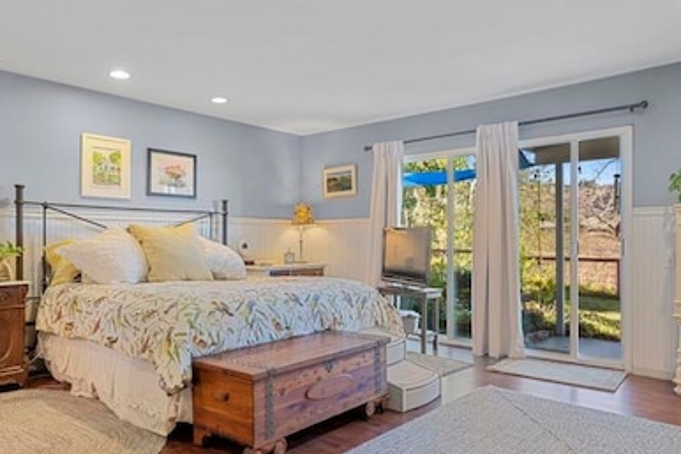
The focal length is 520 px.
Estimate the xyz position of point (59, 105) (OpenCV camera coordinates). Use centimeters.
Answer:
(-247, -106, 444)

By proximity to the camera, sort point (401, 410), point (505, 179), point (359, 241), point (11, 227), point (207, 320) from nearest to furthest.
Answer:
1. point (207, 320)
2. point (401, 410)
3. point (11, 227)
4. point (505, 179)
5. point (359, 241)

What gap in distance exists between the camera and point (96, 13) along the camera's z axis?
124 inches

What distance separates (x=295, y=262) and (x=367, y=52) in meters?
3.20

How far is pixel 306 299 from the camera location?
3.45 meters

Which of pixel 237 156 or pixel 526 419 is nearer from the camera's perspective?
pixel 526 419

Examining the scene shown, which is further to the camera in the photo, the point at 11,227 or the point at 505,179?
the point at 505,179

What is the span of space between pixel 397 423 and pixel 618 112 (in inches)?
129

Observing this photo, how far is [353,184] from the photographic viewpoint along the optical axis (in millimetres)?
6337

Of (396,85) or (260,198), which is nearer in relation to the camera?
(396,85)

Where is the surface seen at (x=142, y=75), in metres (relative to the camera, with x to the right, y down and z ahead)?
(-1.67, -1.27, 4.31)

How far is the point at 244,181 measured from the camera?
6.09 meters

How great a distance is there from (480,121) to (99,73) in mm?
3583

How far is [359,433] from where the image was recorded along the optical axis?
3006mm

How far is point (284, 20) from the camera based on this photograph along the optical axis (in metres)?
3.35

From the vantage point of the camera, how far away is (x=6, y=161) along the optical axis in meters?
4.09

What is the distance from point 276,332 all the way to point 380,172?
3.16 meters

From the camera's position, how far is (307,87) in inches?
188

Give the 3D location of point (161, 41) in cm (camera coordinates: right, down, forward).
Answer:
(-126, -129, 362)

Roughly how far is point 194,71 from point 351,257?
9.64 feet

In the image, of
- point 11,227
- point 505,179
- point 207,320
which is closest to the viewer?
point 207,320

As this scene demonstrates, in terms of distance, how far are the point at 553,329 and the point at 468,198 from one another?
1.52 m

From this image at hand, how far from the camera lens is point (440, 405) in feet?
11.6
